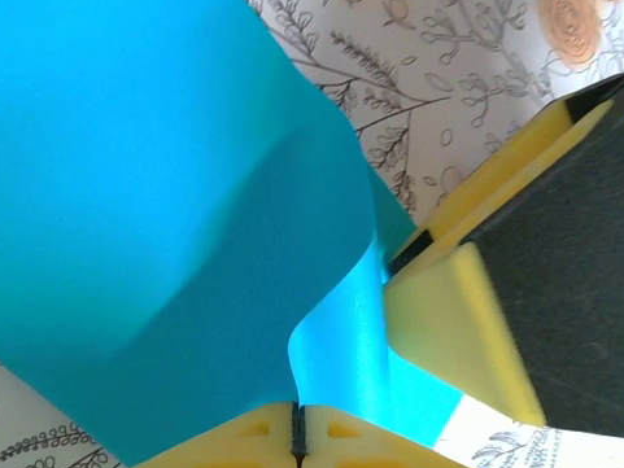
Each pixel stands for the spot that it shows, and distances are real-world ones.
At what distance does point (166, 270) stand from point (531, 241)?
0.239ft

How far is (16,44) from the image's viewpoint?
0.320 ft

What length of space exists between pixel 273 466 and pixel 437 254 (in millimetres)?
50

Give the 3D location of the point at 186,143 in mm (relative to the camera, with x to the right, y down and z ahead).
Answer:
(-29, -21, 115)

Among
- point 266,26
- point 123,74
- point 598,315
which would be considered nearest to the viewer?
point 598,315

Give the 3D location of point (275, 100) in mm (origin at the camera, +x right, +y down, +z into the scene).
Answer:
(-9, -34, 128)

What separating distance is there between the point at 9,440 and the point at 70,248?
3.9 cm

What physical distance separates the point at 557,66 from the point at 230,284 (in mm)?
156

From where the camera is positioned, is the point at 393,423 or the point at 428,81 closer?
the point at 393,423

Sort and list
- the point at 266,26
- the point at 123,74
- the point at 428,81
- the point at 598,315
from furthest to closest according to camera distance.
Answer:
the point at 428,81 > the point at 266,26 > the point at 123,74 > the point at 598,315

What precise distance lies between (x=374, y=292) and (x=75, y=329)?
0.212ft

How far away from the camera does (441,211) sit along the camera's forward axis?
14.1 centimetres

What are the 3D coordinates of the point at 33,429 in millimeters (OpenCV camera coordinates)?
(-55, 39, 96)

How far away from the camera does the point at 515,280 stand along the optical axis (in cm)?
8.4

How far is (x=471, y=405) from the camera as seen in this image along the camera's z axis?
15.9 centimetres

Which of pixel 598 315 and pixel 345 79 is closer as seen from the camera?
pixel 598 315

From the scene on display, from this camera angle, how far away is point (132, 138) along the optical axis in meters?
0.11

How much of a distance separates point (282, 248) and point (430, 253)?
38 mm

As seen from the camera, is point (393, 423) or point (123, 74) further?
point (393, 423)

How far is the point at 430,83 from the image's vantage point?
0.524 feet

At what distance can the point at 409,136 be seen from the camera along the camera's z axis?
153mm

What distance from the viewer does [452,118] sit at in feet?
0.54

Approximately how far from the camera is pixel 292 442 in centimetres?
7.4
